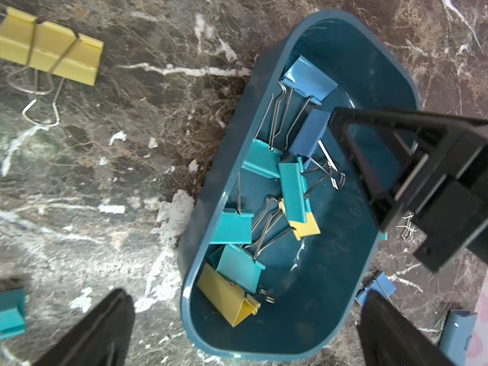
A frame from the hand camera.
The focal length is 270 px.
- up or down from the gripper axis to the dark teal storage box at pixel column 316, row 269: down
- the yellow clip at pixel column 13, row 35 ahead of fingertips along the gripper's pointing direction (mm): 99
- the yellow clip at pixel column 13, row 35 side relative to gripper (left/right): left
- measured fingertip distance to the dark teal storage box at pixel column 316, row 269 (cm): 19.6
